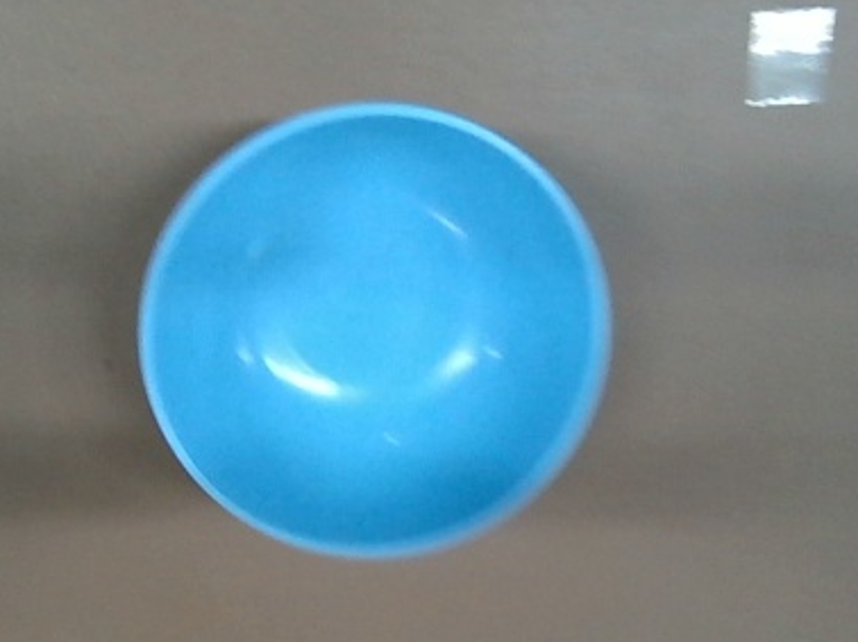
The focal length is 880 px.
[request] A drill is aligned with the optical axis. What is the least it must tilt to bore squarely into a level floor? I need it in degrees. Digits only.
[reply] 16
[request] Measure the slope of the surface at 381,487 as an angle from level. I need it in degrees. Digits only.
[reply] 57
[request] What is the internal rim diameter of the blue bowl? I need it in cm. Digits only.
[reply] 12.6
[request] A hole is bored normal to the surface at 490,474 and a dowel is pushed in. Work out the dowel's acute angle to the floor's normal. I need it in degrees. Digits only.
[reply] 66
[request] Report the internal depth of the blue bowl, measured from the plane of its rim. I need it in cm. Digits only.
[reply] 4.5
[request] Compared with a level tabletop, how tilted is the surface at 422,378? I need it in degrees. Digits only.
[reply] 17
